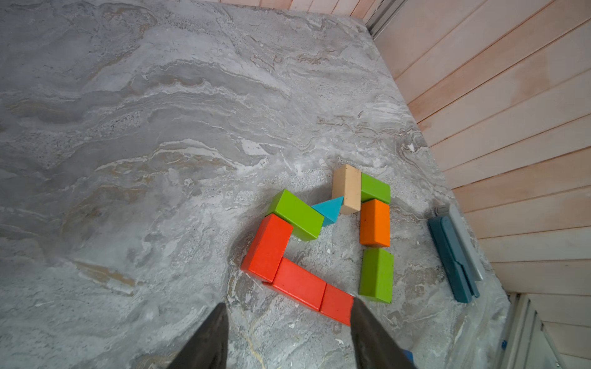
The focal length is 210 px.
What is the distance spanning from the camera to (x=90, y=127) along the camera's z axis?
0.19m

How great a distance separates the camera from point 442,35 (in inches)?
18.51

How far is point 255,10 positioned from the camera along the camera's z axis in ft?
1.12

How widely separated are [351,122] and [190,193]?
28.8 cm

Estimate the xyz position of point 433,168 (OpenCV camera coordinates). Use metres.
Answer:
(0.307, -0.033, 0.478)

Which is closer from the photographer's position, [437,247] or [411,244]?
[411,244]

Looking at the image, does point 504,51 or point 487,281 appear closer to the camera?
point 504,51

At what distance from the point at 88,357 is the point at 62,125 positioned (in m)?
0.18

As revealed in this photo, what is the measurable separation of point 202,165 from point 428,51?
552 millimetres

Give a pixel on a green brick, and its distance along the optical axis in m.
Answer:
(296, 213), 0.236 m

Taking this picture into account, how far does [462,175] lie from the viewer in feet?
1.75

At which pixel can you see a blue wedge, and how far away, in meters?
[329,209], 0.264 meters

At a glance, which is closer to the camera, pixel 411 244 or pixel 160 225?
pixel 160 225

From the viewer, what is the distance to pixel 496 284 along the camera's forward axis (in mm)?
466

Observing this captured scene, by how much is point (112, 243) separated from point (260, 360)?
0.17m

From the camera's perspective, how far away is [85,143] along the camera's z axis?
184 mm

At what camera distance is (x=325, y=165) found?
31.9 centimetres

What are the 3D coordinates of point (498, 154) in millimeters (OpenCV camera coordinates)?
(443, -61, 474)

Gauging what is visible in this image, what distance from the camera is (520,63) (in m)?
0.41
